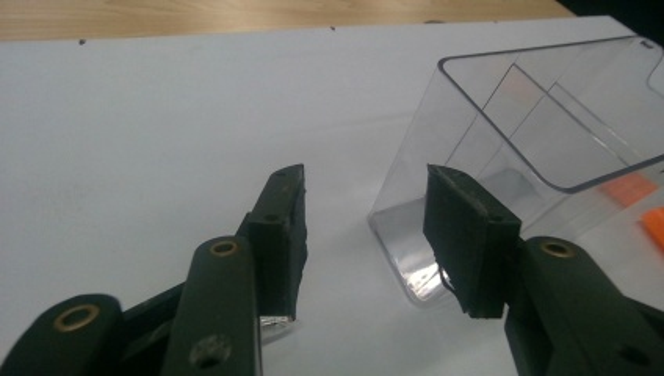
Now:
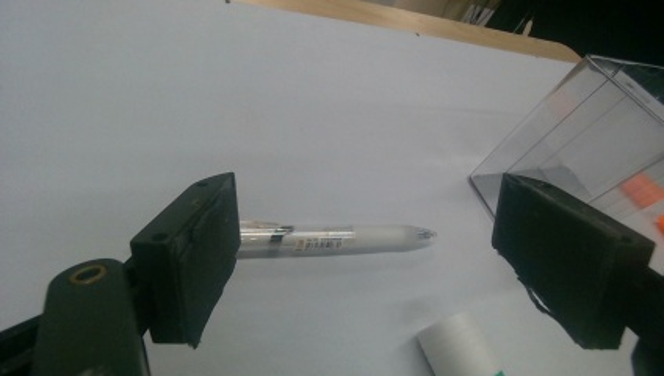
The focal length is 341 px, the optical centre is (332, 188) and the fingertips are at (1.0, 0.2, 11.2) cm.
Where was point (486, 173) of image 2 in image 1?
[388, 206]
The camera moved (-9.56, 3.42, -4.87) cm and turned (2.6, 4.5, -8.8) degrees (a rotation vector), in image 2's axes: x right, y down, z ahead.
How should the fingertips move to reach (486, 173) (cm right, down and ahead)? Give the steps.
Match in image 1: (388, 206)
Lens distortion: small
With the camera's turn undone = (388, 206) rotated by (-2.6, -4.5, 8.8) degrees = (356, 228)
Parallax in x = 356 − 486 = -130 px
Pixels from centre = 356 − 332 = 24 px
Depth = (focal length × move right − pixels from centre × move ahead) / parallax = (341 × (-9.56) − 24 × (-4.87)) / (-130) = (-3259.96 − (-116.88)) / (-130) = -3143.08 / (-130) = 24.2 cm
Right of the camera = (x − centre x) × depth / focal length = (486 − 332) × 24.2 / 341 = 10.9 cm
Down from the camera = (y − centre y) × depth / focal length = (173 − 188) × 24.2 / 341 = -1.1 cm
Offset = (right, down, depth) − fingertips = (10.9, -1.1, 24.2) − (1.0, 0.2, 11.2) = (9.9, -1.3, 13.0) cm
Would closing now pinch that exact spot? no
